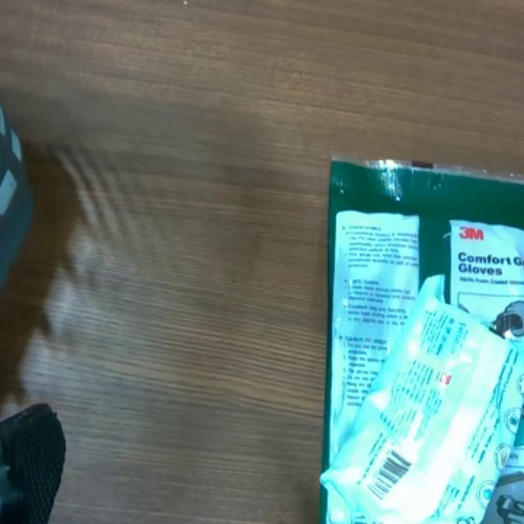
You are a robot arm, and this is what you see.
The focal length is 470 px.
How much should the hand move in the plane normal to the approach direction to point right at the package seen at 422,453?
0.055 m to the right, 0.109 m down
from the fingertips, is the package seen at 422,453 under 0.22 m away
Yes
